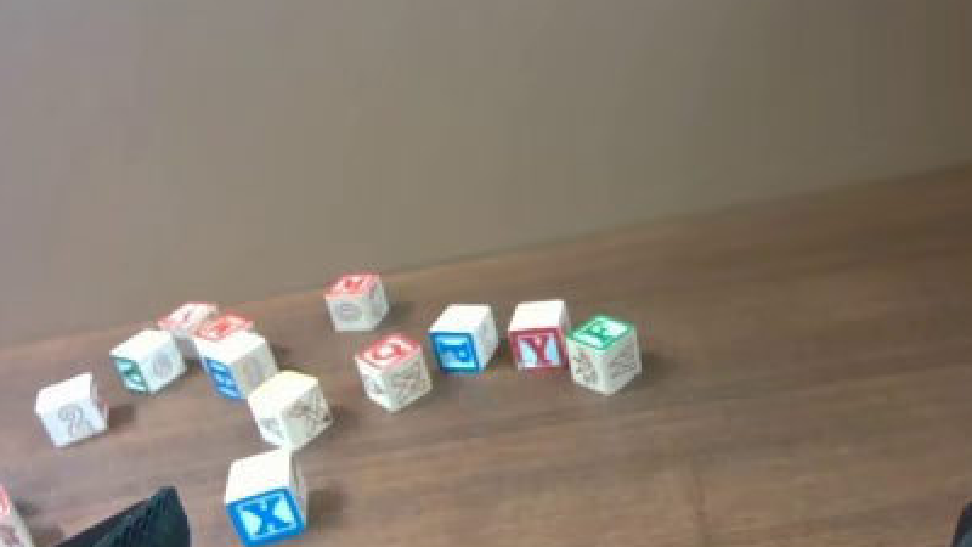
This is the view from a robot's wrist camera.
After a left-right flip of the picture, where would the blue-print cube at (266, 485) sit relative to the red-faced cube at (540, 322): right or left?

right

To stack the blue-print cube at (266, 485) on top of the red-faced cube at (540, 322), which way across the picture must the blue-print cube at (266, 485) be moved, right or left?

right

